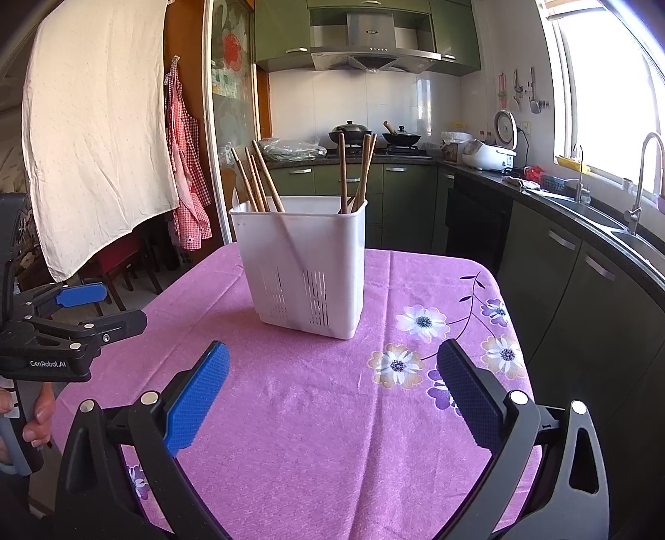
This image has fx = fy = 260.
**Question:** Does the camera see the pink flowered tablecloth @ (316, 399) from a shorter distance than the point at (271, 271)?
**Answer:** Yes

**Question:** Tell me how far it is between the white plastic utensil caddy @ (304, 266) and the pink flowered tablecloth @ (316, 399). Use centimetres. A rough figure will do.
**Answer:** 14 centimetres

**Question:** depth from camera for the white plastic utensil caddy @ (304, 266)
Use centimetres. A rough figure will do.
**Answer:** 26 centimetres

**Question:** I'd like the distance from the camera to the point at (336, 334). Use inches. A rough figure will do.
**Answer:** 12 inches

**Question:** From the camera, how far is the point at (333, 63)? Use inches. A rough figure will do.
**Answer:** 60 inches

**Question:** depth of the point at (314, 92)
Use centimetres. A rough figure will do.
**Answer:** 179 centimetres

